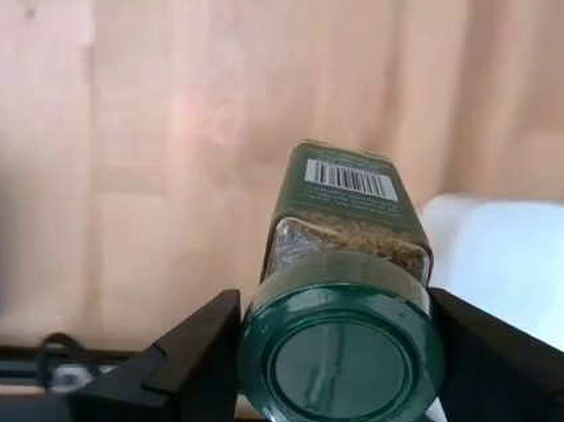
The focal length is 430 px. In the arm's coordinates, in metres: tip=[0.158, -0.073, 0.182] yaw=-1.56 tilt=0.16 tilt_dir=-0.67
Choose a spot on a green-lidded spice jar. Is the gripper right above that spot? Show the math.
Green-lidded spice jar: at (343, 350)
Where the gripper would land: (329, 315)
Gap right in the picture ≈ -0.002 m
Gap up in the picture ≈ 0.003 m
Picture right, in the arm's axes = (cos(yaw), sin(yaw)) = (cos(-1.56), sin(-1.56)) = (0.011, -1.000)
Picture up, in the arm's axes = (-sin(yaw), cos(yaw)) = (1.000, 0.011)
Move = gap right · picture right + gap up · picture up = -0.002 · (0.011, -1.000) + 0.003 · (1.000, 0.011) = (0.003, 0.002) m
Target = tip + move = (0.158, -0.073) + (0.003, 0.002) = (0.161, -0.071) m
Length of the move = √(0.003² + 0.002²) = 0.004 m
Lined up (within 0.02 m)? 0.004 < 0.02, so yes
